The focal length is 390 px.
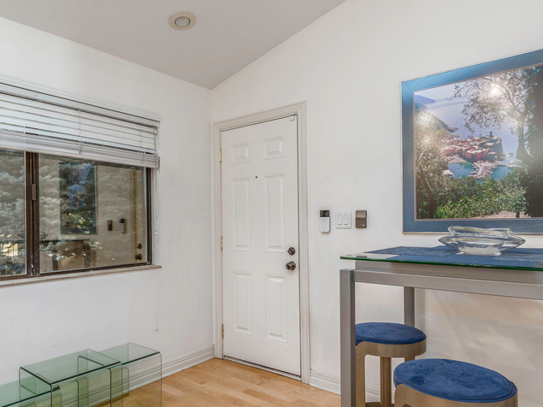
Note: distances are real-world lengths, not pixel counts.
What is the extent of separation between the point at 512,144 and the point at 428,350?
51.1 inches

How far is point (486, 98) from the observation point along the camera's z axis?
2.34 metres

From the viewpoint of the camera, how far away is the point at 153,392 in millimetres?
2561

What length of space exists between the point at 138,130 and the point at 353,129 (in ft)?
5.42

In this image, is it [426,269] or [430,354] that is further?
[430,354]

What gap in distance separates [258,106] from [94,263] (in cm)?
183

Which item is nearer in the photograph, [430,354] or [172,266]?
[430,354]

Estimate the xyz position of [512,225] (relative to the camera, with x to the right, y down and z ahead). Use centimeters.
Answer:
(132, 13, 223)

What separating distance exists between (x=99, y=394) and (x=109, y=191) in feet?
4.65

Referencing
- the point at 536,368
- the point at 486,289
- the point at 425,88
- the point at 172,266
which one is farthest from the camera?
the point at 172,266

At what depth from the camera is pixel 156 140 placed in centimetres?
321

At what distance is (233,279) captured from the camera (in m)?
3.52

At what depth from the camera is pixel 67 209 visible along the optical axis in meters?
2.65

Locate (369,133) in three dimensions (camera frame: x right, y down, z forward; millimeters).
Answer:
(669, -473, 2758)

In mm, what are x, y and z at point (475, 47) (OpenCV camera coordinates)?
(1190, -908, 2406)

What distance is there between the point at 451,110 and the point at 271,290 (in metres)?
1.87

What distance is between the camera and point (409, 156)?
2568mm

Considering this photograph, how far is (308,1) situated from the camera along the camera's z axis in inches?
112

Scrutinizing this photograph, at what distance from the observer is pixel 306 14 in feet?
9.80

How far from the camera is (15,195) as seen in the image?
2.38 m

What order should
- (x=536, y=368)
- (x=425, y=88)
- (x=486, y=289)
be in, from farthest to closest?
(x=425, y=88) → (x=536, y=368) → (x=486, y=289)

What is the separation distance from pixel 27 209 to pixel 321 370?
236 centimetres

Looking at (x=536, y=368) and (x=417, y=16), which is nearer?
(x=536, y=368)
